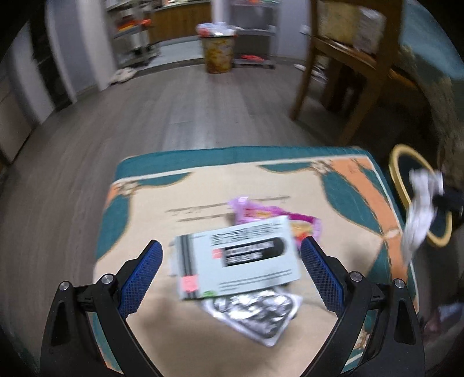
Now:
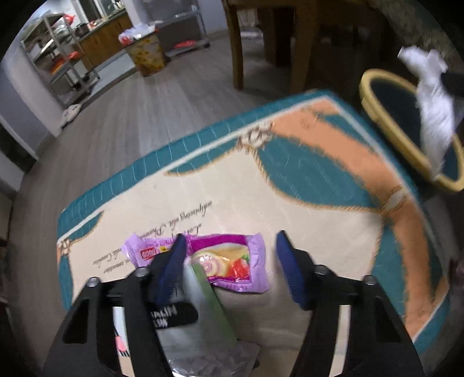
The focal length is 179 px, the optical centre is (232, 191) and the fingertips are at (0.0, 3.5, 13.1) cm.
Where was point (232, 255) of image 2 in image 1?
[302, 228]
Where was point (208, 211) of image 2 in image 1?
[286, 201]
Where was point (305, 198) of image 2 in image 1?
[343, 213]
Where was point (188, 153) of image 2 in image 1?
[277, 159]
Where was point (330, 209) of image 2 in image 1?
[355, 224]
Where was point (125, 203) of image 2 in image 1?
[219, 174]
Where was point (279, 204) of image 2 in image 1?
[329, 211]
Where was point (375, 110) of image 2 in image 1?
[395, 175]
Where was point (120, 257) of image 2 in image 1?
[206, 212]
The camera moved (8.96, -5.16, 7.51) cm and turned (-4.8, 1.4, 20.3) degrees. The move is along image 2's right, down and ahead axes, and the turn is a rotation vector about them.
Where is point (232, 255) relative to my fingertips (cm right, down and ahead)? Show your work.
Same point in image 1: (302, 228)
Lens distortion: too large to triangulate
Estimated depth: about 13.1 cm
Right of the camera: about 0.0 cm
Down from the camera: about 4.9 cm
From the fingertips = (right, down, depth) - fingertips = (0.0, 4.9, 13.1) - (0.0, 3.5, 13.1) = (0.0, 1.4, 0.0) cm
Is that point where the fingertips would close? maybe
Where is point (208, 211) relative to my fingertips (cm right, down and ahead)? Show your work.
Same point in image 1: (286, 201)
Lens distortion: small
Without the rotation = (286, 201) rotated by (4.8, -1.4, -20.3) degrees = (279, 168)
Disparity in x = 279 - 208 = 71 px
Pixels from centre = 279 - 232 = 47 px
Depth = (focal length * move right - pixels from centre * move ahead) / disparity = (179 * 8.96 - 47 * 7.51) / 71 = (1603.84 - 352.97) / 71 = 1250.87 / 71 = 17.6 cm
Right of the camera: about -2.5 cm
Down from the camera: about 1.9 cm
From the fingertips = (right, down, depth) - fingertips = (-2.5, 1.9, 17.6) - (0.0, 3.5, 13.1) = (-2.5, -1.6, 4.5) cm
Is that point where the fingertips would close? no
